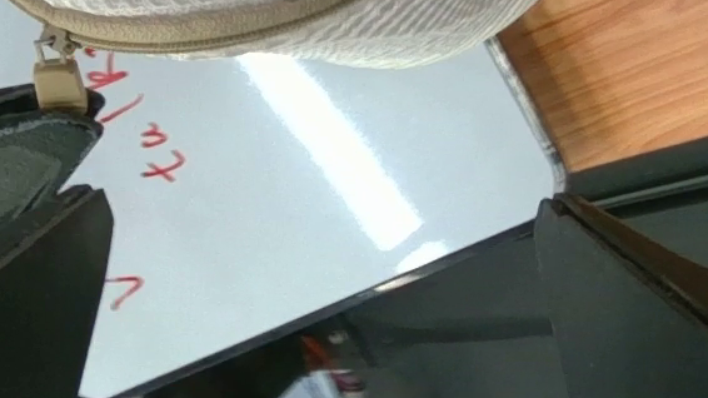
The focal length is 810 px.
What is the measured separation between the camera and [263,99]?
0.364m

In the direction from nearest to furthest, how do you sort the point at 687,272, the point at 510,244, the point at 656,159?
the point at 687,272
the point at 656,159
the point at 510,244

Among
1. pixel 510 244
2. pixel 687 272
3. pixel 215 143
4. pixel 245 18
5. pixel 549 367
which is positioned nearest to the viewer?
pixel 687 272

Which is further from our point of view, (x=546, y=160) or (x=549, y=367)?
(x=549, y=367)

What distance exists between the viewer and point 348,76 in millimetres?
354

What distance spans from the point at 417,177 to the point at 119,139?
5.66 inches

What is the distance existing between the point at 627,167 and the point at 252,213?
0.570 feet

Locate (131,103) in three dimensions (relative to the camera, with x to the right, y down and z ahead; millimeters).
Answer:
(-105, -45, 375)

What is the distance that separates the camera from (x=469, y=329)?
0.525 m

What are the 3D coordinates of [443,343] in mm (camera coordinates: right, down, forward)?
(59, 95, 557)

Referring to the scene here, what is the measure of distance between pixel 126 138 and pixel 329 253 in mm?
112

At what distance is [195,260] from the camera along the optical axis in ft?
1.338

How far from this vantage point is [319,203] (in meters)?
0.383

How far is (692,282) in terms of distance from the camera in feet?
0.311

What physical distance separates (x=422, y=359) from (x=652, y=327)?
0.503 meters

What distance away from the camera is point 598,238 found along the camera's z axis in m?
0.113

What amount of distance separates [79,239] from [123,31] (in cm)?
5.0

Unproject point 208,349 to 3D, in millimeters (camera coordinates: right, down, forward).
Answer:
(-76, 77, 430)

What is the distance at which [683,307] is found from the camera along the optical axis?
88 millimetres

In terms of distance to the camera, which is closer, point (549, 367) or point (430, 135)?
point (430, 135)

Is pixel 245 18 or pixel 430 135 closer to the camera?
pixel 245 18

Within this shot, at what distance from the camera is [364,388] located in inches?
26.79

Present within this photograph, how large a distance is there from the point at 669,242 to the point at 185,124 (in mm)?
226
